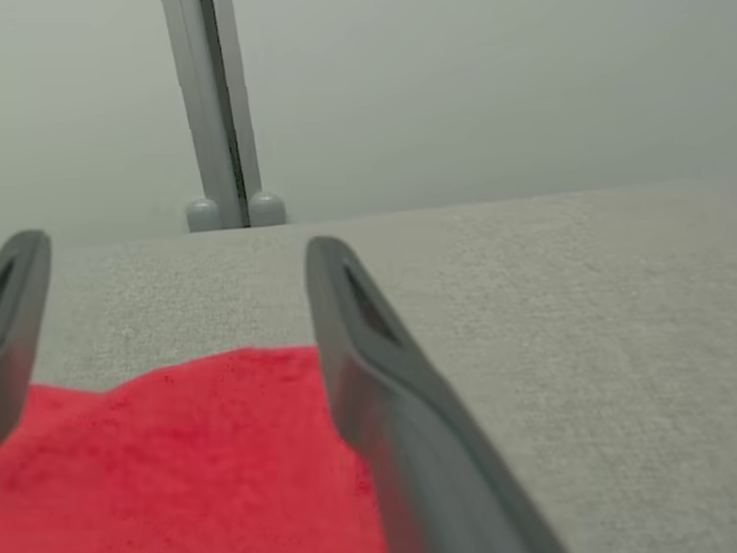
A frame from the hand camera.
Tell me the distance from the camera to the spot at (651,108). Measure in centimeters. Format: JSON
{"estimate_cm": 67.2}

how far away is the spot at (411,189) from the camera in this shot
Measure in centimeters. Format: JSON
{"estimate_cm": 70.0}

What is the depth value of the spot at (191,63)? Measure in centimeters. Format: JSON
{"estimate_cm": 60.3}

